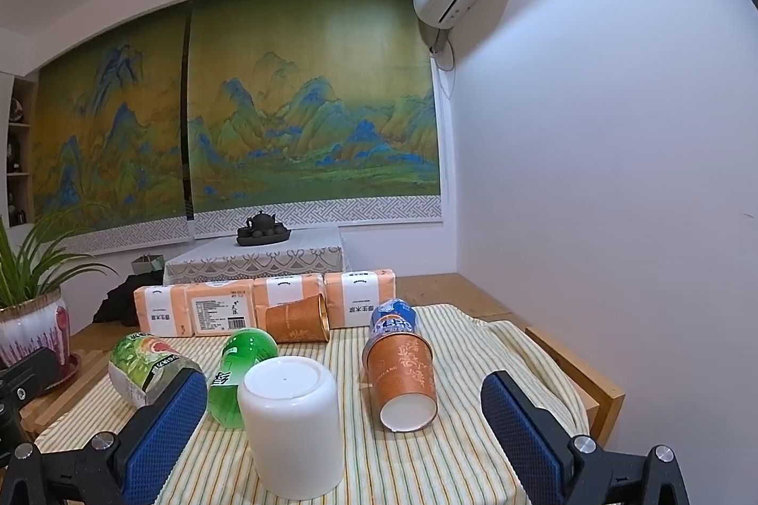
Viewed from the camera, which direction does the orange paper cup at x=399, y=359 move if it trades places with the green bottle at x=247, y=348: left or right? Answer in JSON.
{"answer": "left"}
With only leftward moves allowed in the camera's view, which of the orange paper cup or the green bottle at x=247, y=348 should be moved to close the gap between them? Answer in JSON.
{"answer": "the orange paper cup"}
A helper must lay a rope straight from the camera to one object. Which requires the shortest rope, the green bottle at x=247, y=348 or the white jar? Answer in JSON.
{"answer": "the white jar"}
